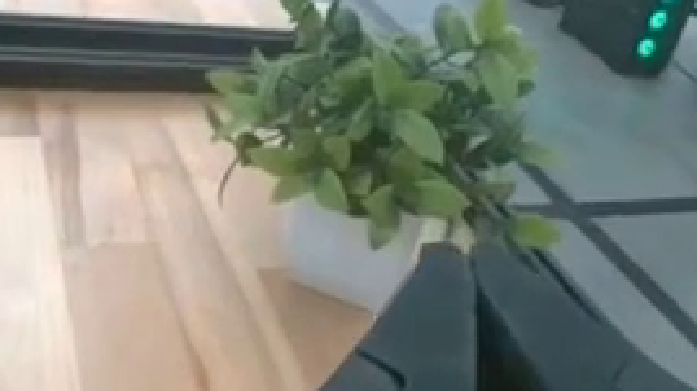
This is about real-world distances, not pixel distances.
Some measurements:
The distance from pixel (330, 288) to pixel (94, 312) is 11.4 centimetres.
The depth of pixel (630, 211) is 236.1 centimetres.
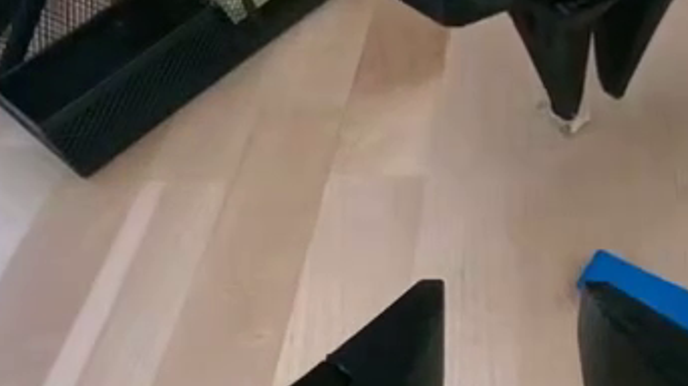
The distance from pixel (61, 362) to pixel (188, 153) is 11.4 centimetres.
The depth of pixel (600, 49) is 28.6 centimetres.
